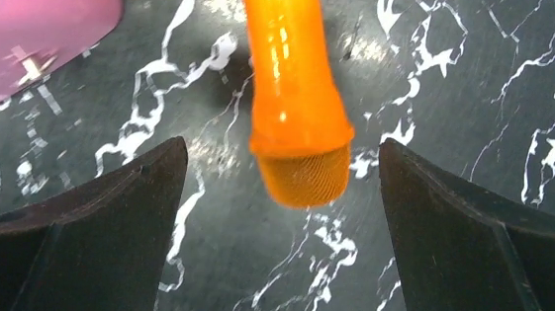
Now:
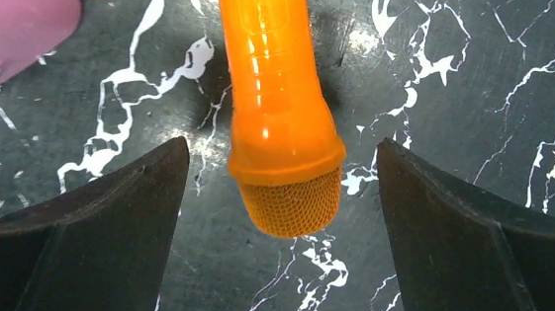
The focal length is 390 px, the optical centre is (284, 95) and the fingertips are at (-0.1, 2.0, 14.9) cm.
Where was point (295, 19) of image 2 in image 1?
[309, 13]
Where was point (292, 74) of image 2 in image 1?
[306, 61]
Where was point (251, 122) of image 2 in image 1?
[270, 103]
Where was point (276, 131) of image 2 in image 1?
[292, 111]
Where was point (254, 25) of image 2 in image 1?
[273, 18]
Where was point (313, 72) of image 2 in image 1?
[325, 61]
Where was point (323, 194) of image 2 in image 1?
[333, 168]
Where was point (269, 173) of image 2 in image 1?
[286, 147]
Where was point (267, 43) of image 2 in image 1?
[284, 34]
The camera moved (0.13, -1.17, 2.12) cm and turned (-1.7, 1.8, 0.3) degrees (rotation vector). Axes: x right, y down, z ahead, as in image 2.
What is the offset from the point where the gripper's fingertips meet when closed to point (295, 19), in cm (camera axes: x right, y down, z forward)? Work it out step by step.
In image 1: (309, 13)
Lens distortion: small
Without the rotation = (309, 13) rotated by (1.7, -1.8, -0.3) degrees = (296, 1)
Parallax in y = 1 - 19 = -18 px
Pixels from centre = 1 - 95 = -94 px
Depth = (focal length · move down - pixels from centre · move ahead) / parallax = (390 · (-1.17) - (-94) · 2.12) / (-18) = (-456.3 - (-199.28)) / (-18) = -257.02 / (-18) = 14.3 cm
Right of the camera = (x - centre x) · depth / focal length = (295 - 284) · 14.3 / 390 = 0.4 cm
Down from the camera = (y - centre y) · depth / focal length = (19 - 95) · 14.3 / 390 = -2.8 cm
Offset = (right, down, depth) - fingertips = (0.4, -2.8, 14.3) - (-0.1, 2.0, 14.9) = (0.5, -4.8, -0.6) cm
Between the fingers? no
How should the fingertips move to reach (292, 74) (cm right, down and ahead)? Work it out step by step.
In image 1: (306, 61)
Lens distortion: small
Without the rotation = (306, 61) rotated by (1.7, -1.8, -0.3) degrees = (294, 49)
Parallax in y = 49 - 74 = -25 px
Pixels from centre = 49 - 95 = -46 px
Depth = (focal length · move down - pixels from centre · move ahead) / parallax = (390 · (-1.17) - (-46) · 2.12) / (-25) = (-456.3 - (-97.52)) / (-25) = -358.78 / (-25) = 14.4 cm
Right of the camera = (x - centre x) · depth / focal length = (292 - 284) · 14.4 / 390 = 0.3 cm
Down from the camera = (y - centre y) · depth / focal length = (74 - 95) · 14.4 / 390 = -0.8 cm
Offset = (right, down, depth) - fingertips = (0.3, -0.8, 14.4) - (-0.1, 2.0, 14.9) = (0.4, -2.8, -0.5) cm
Between the fingers? no
